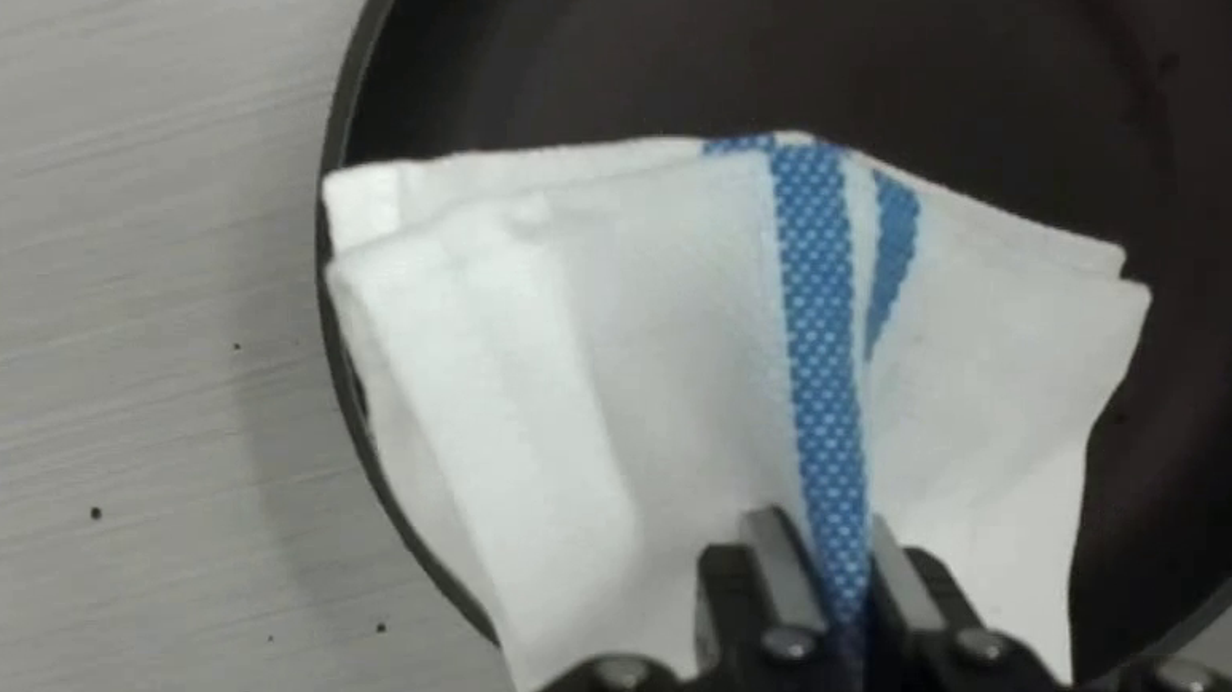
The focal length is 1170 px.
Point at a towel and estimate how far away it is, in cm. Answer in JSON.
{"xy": [682, 332], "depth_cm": 16.0}
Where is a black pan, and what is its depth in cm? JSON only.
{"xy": [1114, 53], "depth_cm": 35.2}
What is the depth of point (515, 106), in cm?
35.9
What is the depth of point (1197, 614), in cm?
35.3
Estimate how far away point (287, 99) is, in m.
0.367
